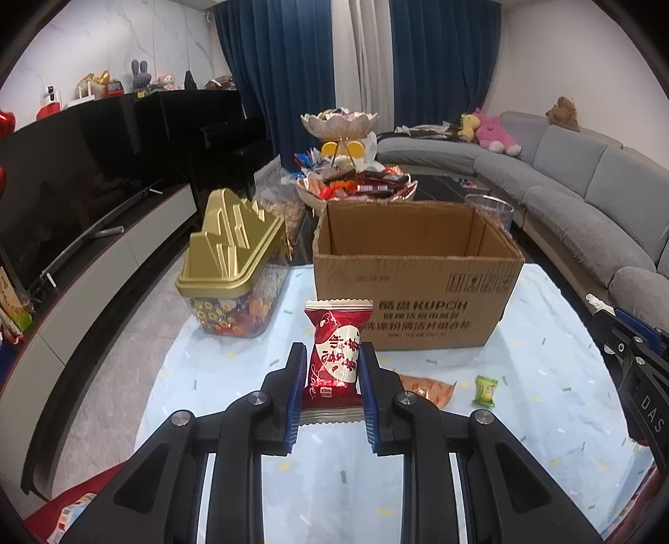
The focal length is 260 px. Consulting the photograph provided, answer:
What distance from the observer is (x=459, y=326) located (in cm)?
28.6

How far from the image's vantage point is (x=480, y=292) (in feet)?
0.813

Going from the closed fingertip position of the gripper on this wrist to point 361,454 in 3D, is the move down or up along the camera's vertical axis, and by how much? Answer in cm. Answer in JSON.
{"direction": "down", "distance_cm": 14.1}

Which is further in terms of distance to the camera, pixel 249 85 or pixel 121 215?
pixel 249 85

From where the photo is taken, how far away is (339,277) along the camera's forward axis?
0.252 metres

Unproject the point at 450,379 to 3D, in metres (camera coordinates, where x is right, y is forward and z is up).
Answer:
(0.149, 0.281, -0.119)

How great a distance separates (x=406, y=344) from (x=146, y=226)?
4.407 ft

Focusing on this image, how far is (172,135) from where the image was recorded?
4.215 feet

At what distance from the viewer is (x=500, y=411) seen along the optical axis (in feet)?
0.763

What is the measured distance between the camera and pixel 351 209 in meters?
0.353

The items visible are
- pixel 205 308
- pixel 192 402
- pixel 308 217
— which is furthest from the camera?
pixel 308 217

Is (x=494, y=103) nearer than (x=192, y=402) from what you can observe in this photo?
No

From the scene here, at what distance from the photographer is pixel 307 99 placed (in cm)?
203.7

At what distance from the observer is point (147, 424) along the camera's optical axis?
0.783 ft

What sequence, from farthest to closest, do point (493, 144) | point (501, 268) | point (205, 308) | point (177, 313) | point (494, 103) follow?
point (494, 103) > point (493, 144) > point (177, 313) > point (205, 308) > point (501, 268)

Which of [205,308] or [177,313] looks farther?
[177,313]

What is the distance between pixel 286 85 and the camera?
1.962 m

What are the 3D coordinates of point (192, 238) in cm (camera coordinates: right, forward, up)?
(-17.6, 29.1, 5.9)

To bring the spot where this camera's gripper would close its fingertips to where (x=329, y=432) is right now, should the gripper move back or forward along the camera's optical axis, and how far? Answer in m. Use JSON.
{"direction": "forward", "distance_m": 0.116}

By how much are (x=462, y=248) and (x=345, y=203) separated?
0.199m

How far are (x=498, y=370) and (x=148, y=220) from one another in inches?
58.60

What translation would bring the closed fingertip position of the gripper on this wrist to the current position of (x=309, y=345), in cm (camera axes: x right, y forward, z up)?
(-3.0, 21.3, -4.9)

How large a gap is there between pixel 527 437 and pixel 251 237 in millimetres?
452

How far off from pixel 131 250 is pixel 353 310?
1.306 m

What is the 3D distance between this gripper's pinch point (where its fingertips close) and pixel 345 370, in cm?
2.8

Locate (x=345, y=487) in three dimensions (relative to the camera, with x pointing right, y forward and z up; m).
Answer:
(0.014, 0.196, -0.200)

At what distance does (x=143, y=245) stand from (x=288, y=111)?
1939 millimetres
